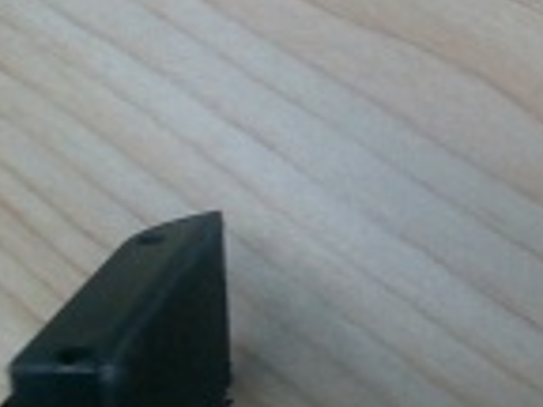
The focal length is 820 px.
So is the surface at (x=469, y=197) further from the camera than 20 centimetres, would you say? True or false?
false
Tell me the distance between the surface at (x=345, y=246) and the surface at (x=167, y=65). (Unit: centimeters)
4.3 centimetres
The surface at (x=152, y=28) — depth? (Unit: centimeters)
13.8 centimetres
What's the camera's distance to the surface at (x=363, y=250)? (Unit: centimeters)
11.3 centimetres
So how far away from us is the surface at (x=345, y=246) in this picture? (Unit: centimeters)
11.4 centimetres
what depth is the surface at (x=322, y=201) at
(Unit: centimeters)
11.8 centimetres
